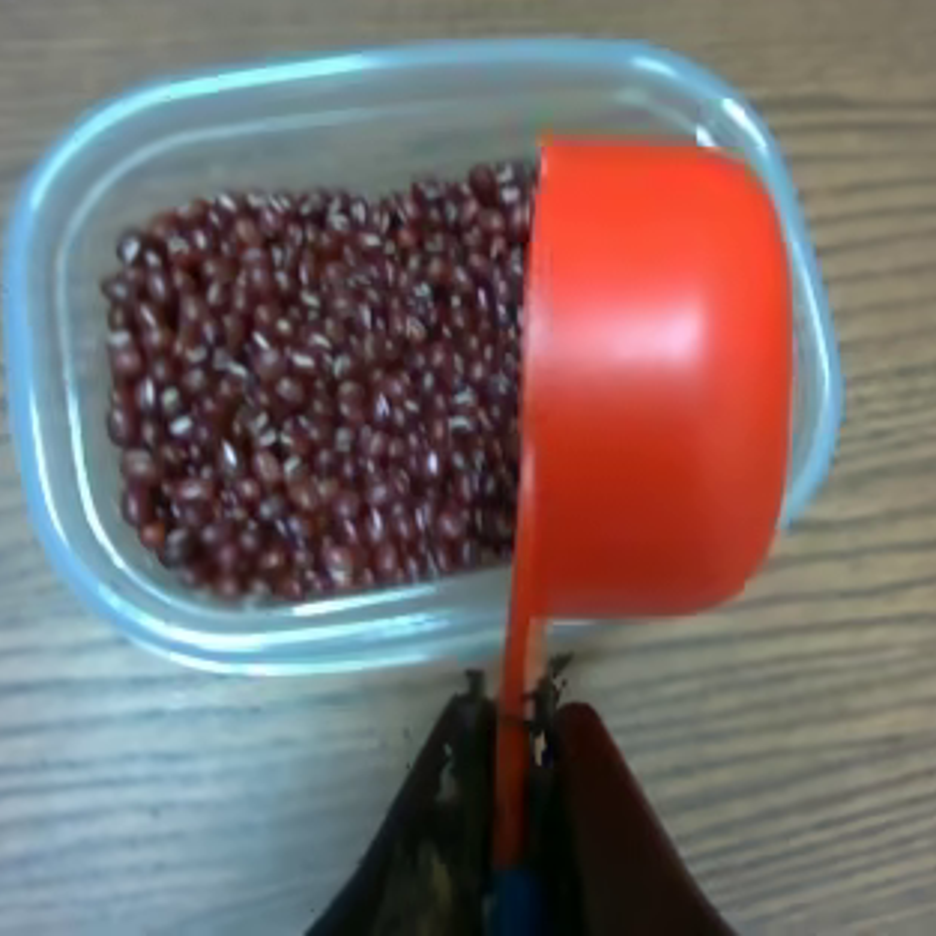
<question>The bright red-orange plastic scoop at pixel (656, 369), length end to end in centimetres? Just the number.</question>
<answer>5.1</answer>
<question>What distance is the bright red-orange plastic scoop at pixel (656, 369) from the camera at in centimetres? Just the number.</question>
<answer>9.5</answer>
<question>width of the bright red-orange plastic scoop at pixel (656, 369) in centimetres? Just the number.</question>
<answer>2.8</answer>
